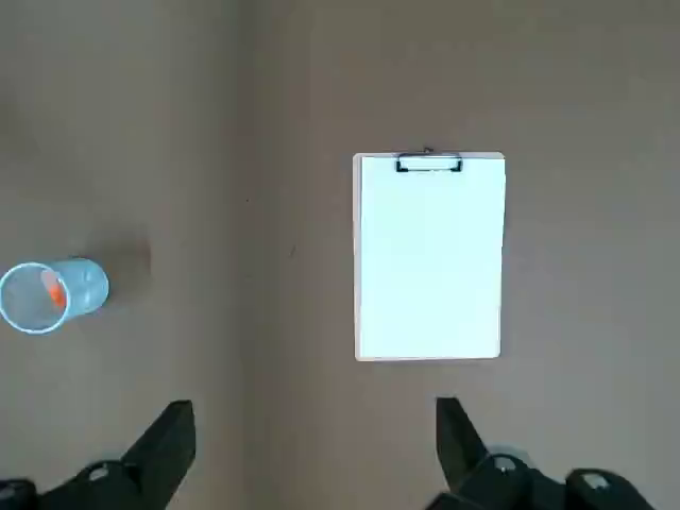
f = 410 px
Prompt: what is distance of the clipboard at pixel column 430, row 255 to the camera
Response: Roughly 61.0 cm.

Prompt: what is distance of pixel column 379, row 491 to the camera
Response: Roughly 64.3 cm.

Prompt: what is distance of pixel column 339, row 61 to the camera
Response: Roughly 58.2 cm.

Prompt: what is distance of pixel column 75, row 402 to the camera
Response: Roughly 61.8 cm.

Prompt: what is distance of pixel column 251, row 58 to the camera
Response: Roughly 57.9 cm.

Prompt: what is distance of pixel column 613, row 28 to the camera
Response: Roughly 58.7 cm.

